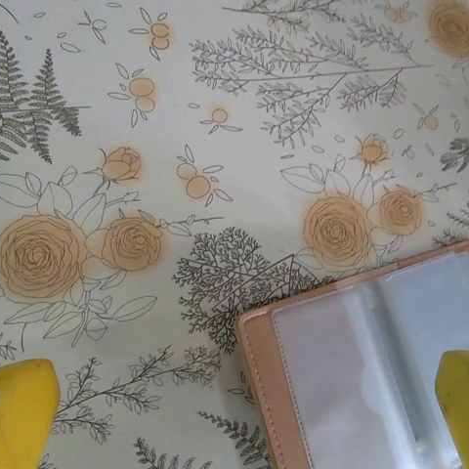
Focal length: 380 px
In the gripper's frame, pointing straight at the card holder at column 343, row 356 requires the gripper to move down.
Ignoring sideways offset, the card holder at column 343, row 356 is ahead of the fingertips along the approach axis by 7 centimeters.
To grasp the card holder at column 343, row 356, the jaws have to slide right.
